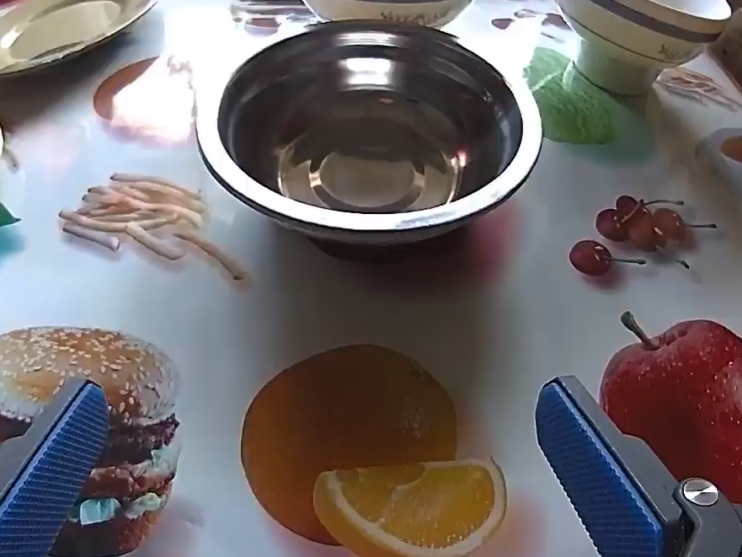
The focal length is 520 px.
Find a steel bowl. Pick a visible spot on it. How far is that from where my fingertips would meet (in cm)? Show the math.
Where the fingertips would meet: at (323, 374), depth ≈ 12.9 cm
Steel bowl: at (369, 131), depth ≈ 22.7 cm
Ahead = object depth - fingertip depth = 22.7 - 12.9 = 9.8 cm
Right of the fingertips ≈ 2.1 cm
Down from the fingertips ≈ -8.1 cm
Total distance = sqrt(ahead^2 + right^2 + down^2) = sqrt(9.8^2 + 2.1^2 + (-8.1)^2) = 12.9 cm
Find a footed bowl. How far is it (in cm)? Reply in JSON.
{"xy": [637, 13], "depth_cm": 19.2}
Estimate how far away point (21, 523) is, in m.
0.065
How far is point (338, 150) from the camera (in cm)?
22.3
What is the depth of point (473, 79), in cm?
20.9
